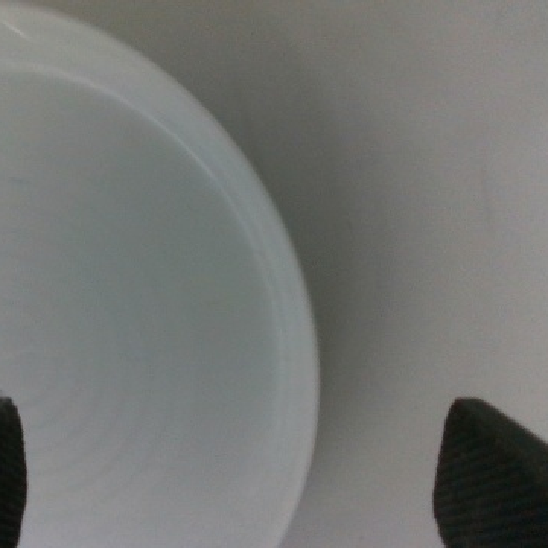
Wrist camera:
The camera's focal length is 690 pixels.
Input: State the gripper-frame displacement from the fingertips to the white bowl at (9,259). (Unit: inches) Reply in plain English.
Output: Roughly 2.3 in to the left, 0.3 in up and 3.4 in forward.
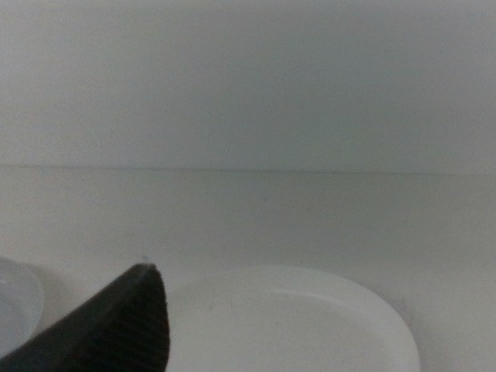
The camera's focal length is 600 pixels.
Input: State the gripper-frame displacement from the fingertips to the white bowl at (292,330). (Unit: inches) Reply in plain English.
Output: Roughly 1.0 in to the left, 7.4 in down and 9.9 in forward.
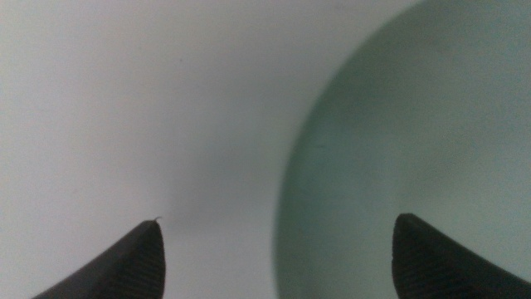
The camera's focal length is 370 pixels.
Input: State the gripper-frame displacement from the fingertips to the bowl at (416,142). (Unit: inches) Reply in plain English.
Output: Roughly 2.2 in to the right, 0.7 in up and 1.7 in forward.
